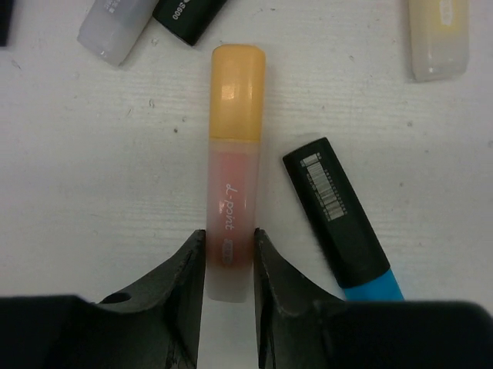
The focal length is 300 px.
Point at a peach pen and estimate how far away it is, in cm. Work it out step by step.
Location: (239, 64)
Endpoints: (228, 300), (239, 45)
Span in the image = √((239 − 228)² + (300 − 45)²) = 255 px
Real span ≈ 11.7 cm
Depth = focal length × real span ÷ span in the image = 300 × 11.7 ÷ 255 = 13.8 cm
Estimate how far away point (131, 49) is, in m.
0.15
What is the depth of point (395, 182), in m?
0.15
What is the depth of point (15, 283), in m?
0.17
